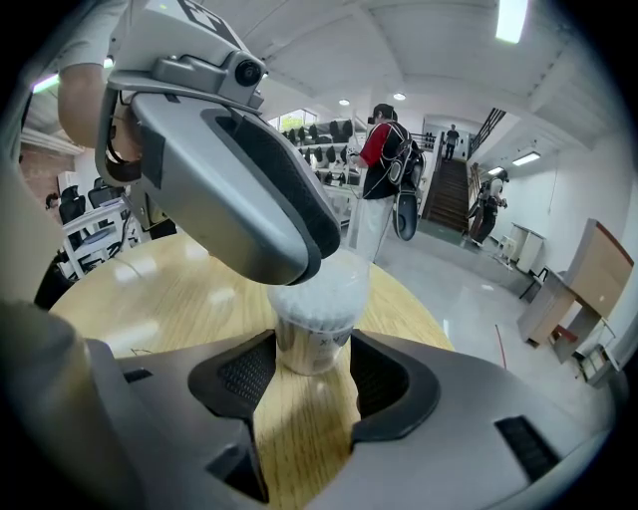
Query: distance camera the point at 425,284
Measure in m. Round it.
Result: about 1.48 m
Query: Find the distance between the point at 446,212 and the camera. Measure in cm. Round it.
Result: about 339 cm
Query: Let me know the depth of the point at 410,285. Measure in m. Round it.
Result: about 1.46 m
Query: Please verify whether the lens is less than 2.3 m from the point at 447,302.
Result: yes
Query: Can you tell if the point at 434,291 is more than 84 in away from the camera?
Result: no
